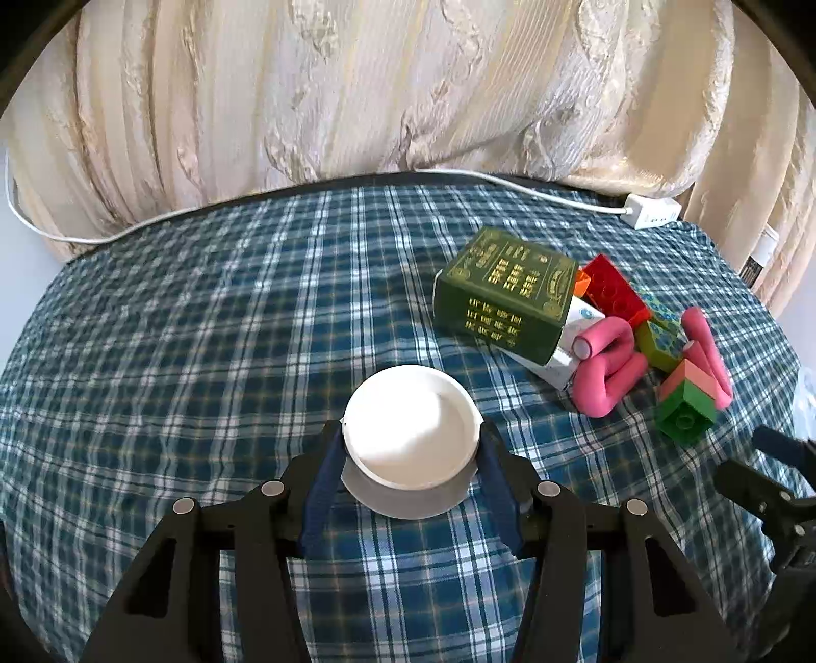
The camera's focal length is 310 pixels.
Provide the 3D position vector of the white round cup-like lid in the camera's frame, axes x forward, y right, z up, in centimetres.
[11.3, 0.1, -3.0]

